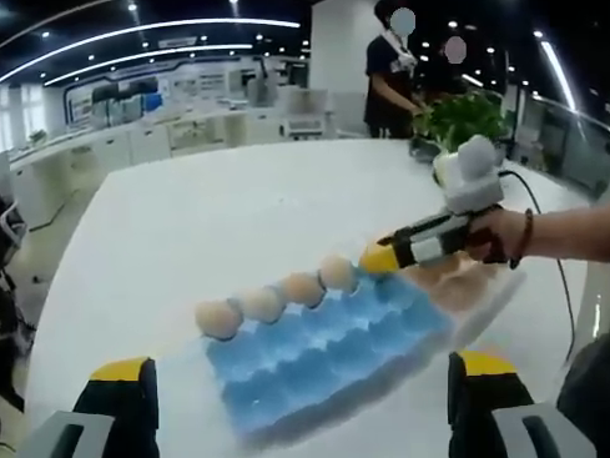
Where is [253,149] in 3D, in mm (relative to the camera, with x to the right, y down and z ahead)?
(-204, -322, 1022)

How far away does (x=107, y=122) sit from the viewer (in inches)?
159.41

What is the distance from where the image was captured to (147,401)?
0.220 ft

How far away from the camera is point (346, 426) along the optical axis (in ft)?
0.60

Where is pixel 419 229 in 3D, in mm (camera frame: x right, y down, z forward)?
(141, -1, 304)

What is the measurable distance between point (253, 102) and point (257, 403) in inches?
139.52

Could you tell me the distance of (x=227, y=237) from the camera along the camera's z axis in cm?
44.6

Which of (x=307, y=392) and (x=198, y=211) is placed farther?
(x=198, y=211)

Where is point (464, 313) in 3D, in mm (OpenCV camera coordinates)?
(208, 108, 287)

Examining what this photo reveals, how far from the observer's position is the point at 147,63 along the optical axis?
14.033 ft

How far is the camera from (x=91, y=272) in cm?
33.4

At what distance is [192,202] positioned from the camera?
0.57 metres

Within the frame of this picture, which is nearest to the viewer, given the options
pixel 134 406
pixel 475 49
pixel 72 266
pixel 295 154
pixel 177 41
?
pixel 134 406

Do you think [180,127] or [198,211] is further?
[180,127]

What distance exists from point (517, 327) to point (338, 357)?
0.902ft

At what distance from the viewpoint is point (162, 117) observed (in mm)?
2215

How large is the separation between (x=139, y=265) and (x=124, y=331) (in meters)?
0.14

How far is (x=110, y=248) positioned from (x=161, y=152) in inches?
89.35

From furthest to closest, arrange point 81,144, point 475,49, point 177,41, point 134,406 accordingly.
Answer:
point 177,41, point 475,49, point 81,144, point 134,406

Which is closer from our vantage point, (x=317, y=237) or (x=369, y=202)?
(x=317, y=237)

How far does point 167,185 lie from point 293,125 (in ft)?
7.79

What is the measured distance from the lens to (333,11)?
2807 mm

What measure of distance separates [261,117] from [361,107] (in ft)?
3.44
